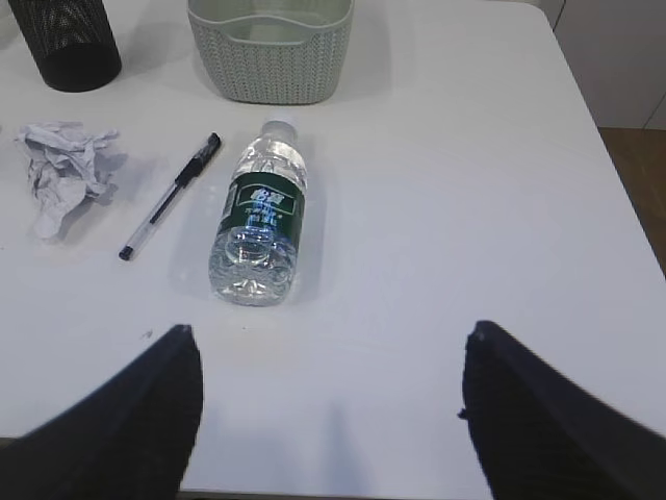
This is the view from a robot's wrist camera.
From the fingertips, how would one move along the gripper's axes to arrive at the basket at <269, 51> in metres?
Left 0.047m, up 0.029m and forward 0.385m.
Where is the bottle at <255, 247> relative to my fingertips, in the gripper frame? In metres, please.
Left 0.046m, down 0.078m and forward 0.207m.
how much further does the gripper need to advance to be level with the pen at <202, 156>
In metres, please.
About 0.350m.
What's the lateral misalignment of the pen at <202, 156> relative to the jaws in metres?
Left 0.108m.
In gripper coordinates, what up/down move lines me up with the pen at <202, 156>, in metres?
Down 0.056m.
